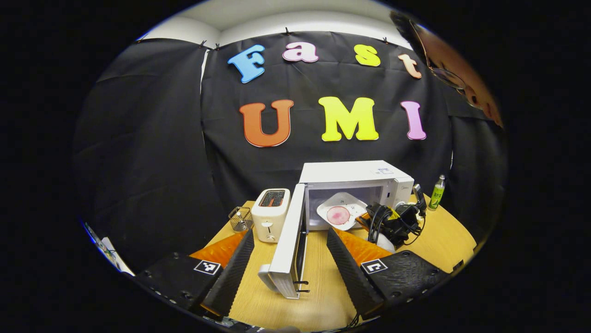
Calculate the distance from the microwave door at <288, 247> to the white toaster at <270, 215>. Report lengths in millimetres. Leave out the unit.
=> 241
Which one is more in the foreground, the white toaster at <270, 215> or the microwave door at <288, 247>?
=> microwave door
Any idea how far the spot at <238, 228> is from the spot at <191, 184> in millimetres? Leave out the unit.
=> 414
